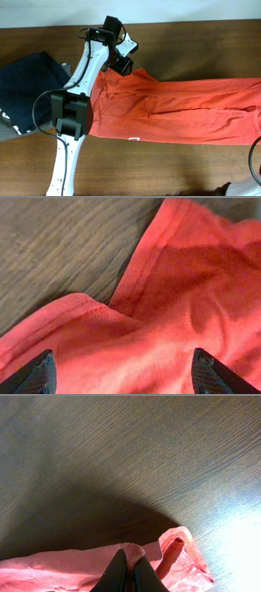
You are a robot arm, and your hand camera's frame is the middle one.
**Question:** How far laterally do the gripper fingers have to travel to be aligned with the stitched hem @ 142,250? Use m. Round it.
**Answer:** 0.01m to the right

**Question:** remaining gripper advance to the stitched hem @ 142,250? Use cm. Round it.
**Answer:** 6cm

